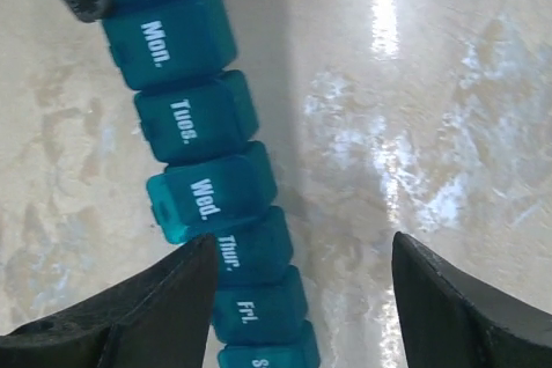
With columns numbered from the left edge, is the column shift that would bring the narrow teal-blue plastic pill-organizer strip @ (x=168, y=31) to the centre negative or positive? Positive.
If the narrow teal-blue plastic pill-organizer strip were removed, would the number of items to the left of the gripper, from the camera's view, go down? Yes.
